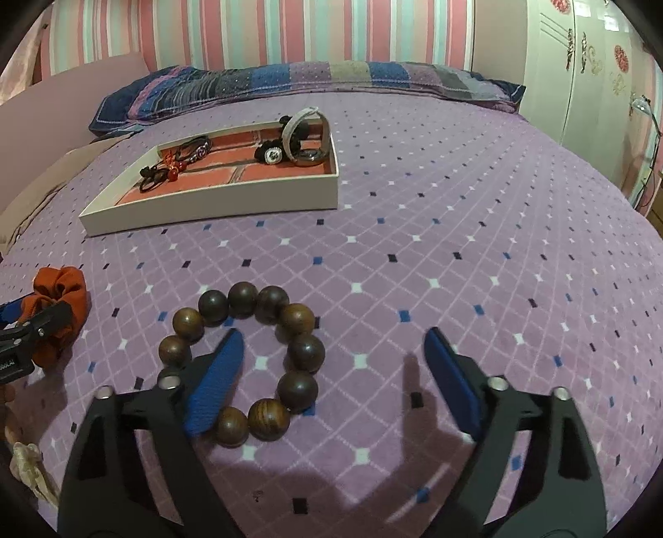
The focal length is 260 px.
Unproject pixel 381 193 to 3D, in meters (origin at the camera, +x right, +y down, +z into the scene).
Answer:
(0.052, -0.074, 0.257)

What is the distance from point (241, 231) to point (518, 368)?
232mm

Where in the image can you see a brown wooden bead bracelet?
(307, 352)

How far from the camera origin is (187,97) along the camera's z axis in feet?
2.702

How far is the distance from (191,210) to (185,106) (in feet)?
3.340

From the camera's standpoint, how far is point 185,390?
0.211 ft

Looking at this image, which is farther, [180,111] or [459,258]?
[180,111]

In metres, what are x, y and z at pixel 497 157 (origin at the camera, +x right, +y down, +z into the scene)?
(0.308, -0.197, 0.369)

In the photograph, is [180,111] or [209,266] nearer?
[209,266]

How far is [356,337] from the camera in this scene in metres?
0.138

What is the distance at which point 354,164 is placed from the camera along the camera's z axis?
1.018 feet

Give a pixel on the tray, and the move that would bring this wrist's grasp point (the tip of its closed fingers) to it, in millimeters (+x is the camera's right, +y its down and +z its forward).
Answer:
(216, 207), offset (-109, -89, 91)

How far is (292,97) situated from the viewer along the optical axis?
782 mm

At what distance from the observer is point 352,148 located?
0.356 metres

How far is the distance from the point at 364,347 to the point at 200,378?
0.088 metres

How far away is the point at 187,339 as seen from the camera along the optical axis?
0.126m

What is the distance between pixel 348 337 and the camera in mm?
138

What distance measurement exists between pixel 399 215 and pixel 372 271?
0.079 meters

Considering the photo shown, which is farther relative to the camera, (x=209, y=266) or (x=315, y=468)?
(x=209, y=266)
